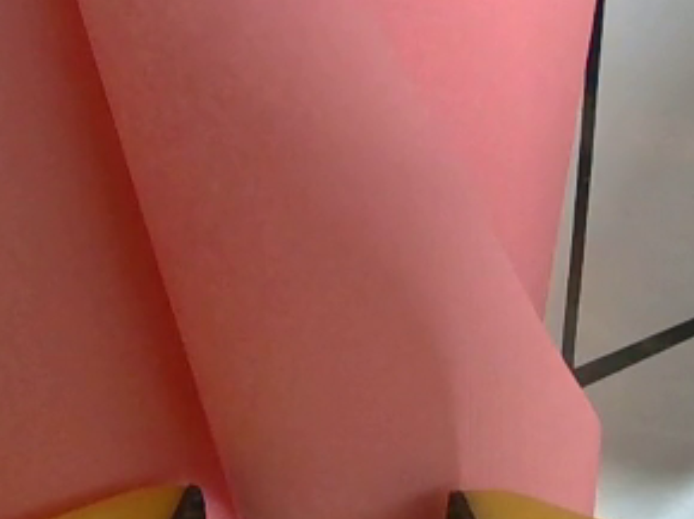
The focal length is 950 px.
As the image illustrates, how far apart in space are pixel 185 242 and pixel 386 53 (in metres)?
0.027

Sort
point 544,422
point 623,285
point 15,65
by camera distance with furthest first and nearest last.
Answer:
point 623,285
point 544,422
point 15,65

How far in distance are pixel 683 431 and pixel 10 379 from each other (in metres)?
0.145

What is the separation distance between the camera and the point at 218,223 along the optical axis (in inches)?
3.31

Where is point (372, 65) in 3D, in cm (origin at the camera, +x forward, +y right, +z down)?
(8.8, 0.2, -1.8)

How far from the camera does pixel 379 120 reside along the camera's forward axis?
0.088 metres

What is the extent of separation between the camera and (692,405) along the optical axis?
0.190m

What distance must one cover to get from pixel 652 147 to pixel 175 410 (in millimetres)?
98

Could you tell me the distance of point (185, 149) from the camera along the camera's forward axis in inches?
3.19

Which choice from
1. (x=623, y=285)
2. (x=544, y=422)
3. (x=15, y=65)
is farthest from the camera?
(x=623, y=285)

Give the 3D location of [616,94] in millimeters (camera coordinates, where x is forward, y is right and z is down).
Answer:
(146, 41, -26)

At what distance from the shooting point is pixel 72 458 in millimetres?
88

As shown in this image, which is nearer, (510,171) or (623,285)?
(510,171)

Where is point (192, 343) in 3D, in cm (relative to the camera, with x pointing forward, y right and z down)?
(9.1, -1.5, 0.8)

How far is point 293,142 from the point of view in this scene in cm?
8.4

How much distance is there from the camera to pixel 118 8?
7.5 centimetres

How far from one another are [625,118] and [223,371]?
8.8 centimetres

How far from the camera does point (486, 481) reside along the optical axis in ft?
0.348

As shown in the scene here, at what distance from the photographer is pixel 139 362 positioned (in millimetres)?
91

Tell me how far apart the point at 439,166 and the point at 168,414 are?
0.120 feet

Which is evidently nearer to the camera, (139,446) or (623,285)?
(139,446)

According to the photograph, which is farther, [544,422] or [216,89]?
[544,422]
